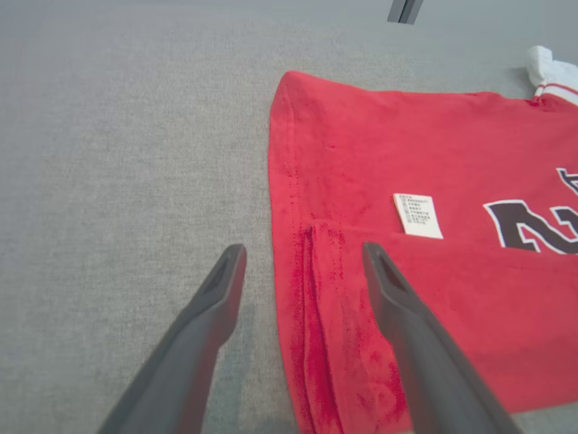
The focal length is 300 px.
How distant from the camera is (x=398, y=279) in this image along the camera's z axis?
0.273 ft

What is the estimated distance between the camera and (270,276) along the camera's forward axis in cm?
14.9

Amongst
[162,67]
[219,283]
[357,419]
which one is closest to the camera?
[219,283]

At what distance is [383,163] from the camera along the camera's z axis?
0.193 m

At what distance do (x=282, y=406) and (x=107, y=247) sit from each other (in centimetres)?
11.3

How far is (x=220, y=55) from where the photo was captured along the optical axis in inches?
10.06

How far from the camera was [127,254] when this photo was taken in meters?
0.150

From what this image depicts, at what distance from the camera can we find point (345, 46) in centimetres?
28.8

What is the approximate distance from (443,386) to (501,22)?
883mm

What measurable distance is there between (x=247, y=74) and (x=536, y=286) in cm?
24.7

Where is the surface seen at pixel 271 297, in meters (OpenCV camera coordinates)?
(-0.009, 0.040, 0.144)

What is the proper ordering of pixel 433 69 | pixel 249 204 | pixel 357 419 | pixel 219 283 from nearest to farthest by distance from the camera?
1. pixel 219 283
2. pixel 357 419
3. pixel 249 204
4. pixel 433 69

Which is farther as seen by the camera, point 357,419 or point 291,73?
point 291,73

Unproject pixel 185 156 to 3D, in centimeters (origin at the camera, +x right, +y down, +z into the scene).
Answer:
(-6.2, -3.7, 18.5)

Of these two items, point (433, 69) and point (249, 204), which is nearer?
point (249, 204)

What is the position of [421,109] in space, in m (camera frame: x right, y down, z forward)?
(0.103, -0.083, 0.223)

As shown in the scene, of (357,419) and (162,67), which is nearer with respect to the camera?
(357,419)

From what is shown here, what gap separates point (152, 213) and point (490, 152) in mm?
233

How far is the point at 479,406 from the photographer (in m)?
0.050

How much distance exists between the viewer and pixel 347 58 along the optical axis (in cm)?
27.3

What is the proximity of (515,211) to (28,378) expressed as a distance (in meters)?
0.272

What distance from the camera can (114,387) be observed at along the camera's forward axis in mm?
121

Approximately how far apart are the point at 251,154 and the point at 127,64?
13.7 cm
